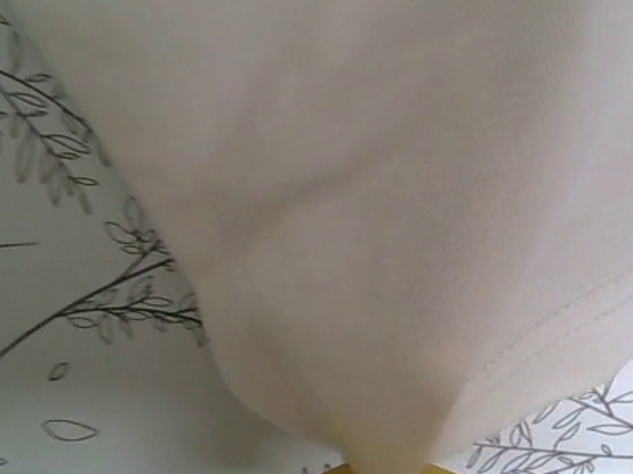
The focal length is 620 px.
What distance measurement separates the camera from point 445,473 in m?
0.08

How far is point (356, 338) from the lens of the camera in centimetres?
10.1

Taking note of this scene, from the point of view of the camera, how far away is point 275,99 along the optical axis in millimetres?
102

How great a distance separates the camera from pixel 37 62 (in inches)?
4.05

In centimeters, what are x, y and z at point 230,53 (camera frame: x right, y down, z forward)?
(-1.3, -2.9, 10.2)

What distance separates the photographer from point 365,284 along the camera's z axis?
10.1 cm

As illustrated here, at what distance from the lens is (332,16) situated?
10.1cm

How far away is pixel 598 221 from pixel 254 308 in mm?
62

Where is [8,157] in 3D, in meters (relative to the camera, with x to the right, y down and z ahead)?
(-0.049, -0.013, 0.105)

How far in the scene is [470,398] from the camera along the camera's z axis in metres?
0.10

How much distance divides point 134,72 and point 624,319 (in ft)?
0.31

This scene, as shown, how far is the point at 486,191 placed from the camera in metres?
0.10

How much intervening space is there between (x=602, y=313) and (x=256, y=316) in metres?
0.06

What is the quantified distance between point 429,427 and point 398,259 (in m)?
0.03

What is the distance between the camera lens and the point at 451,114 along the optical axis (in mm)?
101

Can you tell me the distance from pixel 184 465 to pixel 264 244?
4.6 centimetres

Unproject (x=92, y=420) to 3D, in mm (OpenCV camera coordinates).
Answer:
(-40, 33, 113)

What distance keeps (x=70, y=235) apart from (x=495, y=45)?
77 mm
